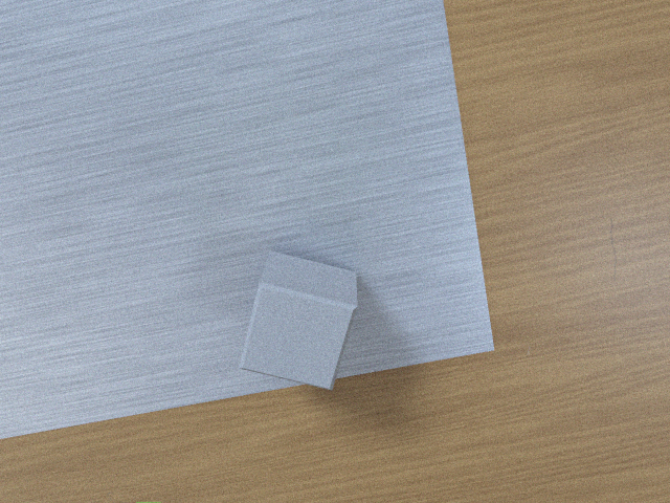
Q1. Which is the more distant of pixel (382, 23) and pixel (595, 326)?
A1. pixel (595, 326)

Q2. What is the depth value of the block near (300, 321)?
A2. 22.5 cm

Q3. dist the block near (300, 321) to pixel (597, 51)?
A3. 14.5 cm

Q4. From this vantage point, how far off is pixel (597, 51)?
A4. 22.7 cm

